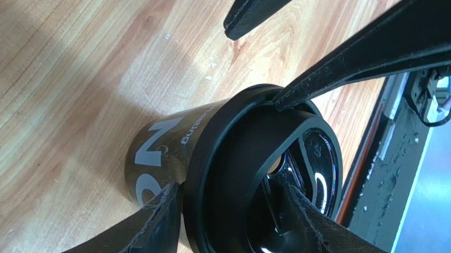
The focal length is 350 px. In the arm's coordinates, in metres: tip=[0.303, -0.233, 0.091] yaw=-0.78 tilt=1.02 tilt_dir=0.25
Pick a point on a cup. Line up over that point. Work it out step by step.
Cup: pixel (163, 148)
Spot straight below the gripper: (230, 195)
Error right in the image ≈ -0.013 m
Error up in the image ≈ 0.019 m
Image right, in the arm's axes = (cos(yaw), sin(yaw)) = (cos(-0.78), sin(-0.78)) = (0.711, -0.703)
Image up, in the arm's axes = (-sin(yaw), cos(yaw)) = (0.703, 0.711)
Move = error right · image right + error up · image up = -0.013 · (0.711, -0.703) + 0.019 · (0.703, 0.711) = (0.004, 0.023) m
Goal = tip + move = (0.303, -0.233) + (0.004, 0.023) = (0.307, -0.210) m
Length of the move = √(0.004² + 0.023²) = 0.023 m
Lined up before the move (within 0.02 m)? 0.023 ≥ 0.02, so no
